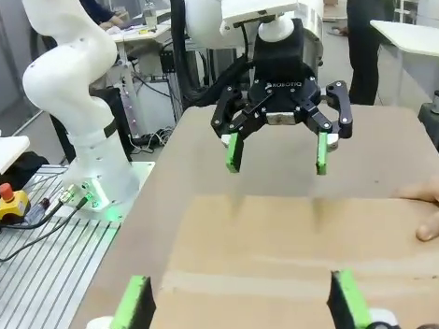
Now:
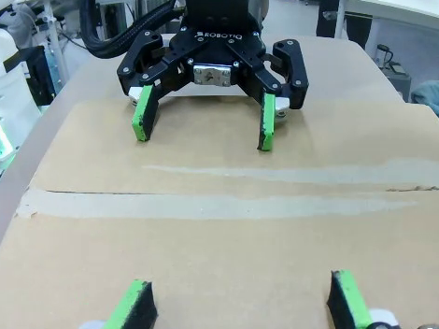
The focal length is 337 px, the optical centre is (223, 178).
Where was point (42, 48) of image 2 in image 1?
[118, 90]
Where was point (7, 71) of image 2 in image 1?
[107, 136]
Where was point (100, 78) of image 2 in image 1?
[190, 148]
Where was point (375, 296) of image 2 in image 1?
out of view
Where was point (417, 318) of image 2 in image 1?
out of view
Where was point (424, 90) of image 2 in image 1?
out of view
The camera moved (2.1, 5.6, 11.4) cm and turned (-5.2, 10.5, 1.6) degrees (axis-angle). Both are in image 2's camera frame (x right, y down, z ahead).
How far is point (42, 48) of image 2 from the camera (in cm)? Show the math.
Match in image 1: (118, 90)
Lens distortion: too large to triangulate
Depth by eye ≈ 162.7 cm
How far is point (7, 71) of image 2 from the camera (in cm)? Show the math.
Match in image 1: (107, 136)
Lens distortion: too large to triangulate
Depth by eye ≈ 51.2 cm
